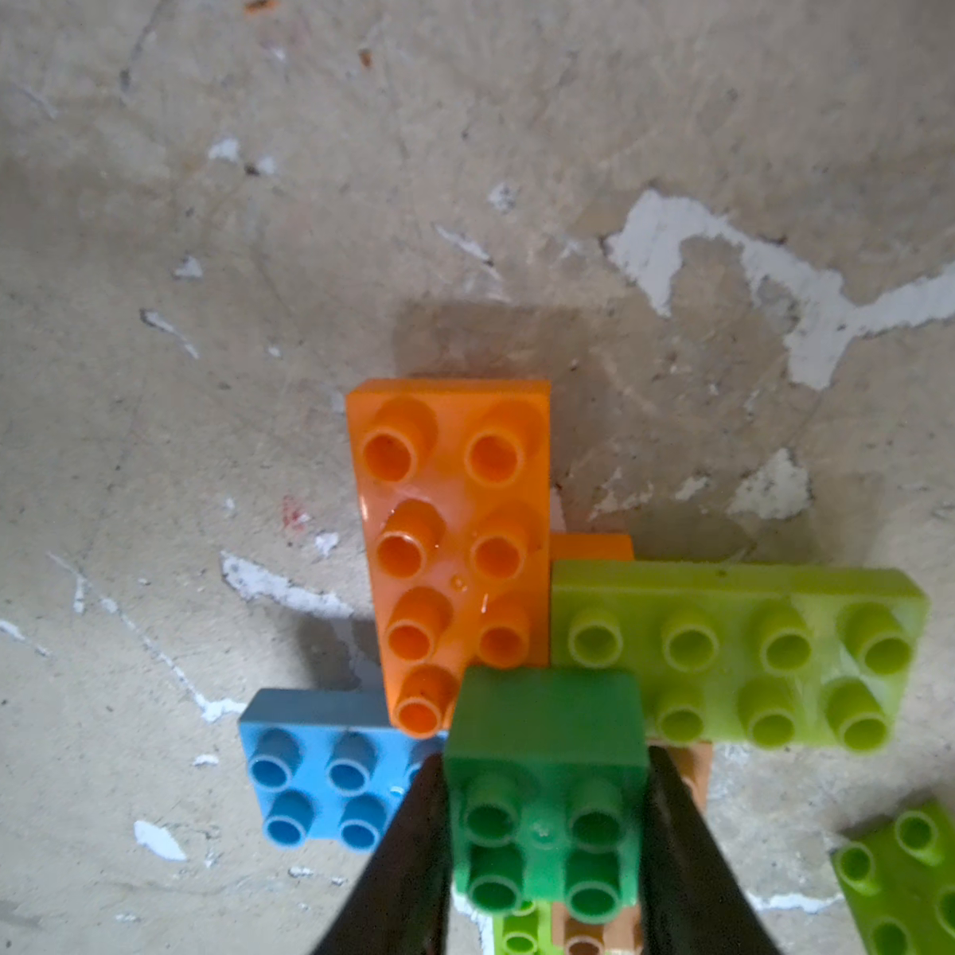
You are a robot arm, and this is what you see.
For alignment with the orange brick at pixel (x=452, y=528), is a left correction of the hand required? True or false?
True
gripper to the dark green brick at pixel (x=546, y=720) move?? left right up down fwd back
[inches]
0.0 in to the right, then 0.7 in up, then 0.1 in back
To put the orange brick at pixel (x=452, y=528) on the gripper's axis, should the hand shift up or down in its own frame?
Up
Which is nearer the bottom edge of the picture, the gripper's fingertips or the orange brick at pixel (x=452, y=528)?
The gripper's fingertips
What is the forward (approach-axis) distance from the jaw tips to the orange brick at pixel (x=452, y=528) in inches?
0.5 in
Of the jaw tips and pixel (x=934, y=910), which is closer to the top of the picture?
The jaw tips
